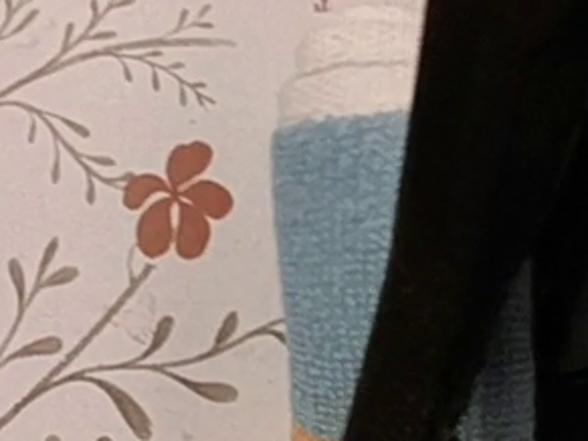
**In three-dimensional space, how far apart are the spot at pixel (x=85, y=298) and the spot at pixel (x=130, y=346), in mm? A rough figure will do. Number only.**
11

**Which is the far one, the spot at pixel (x=130, y=346) or the spot at pixel (x=558, y=375)?**
spot at pixel (x=130, y=346)

**How far away from the viewer does the spot at pixel (x=201, y=9) sit, in mm? A rough figure will do. Number only.**
114

